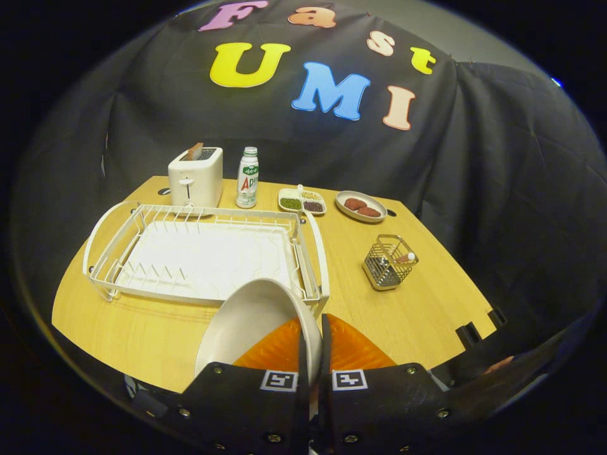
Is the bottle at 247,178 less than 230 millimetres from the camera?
No
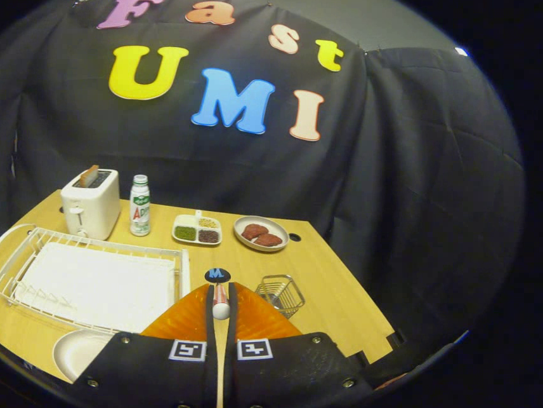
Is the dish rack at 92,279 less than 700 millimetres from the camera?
Yes
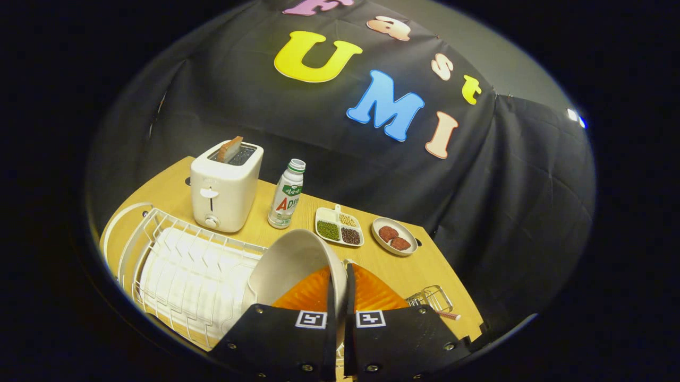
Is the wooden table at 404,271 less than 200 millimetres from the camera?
No
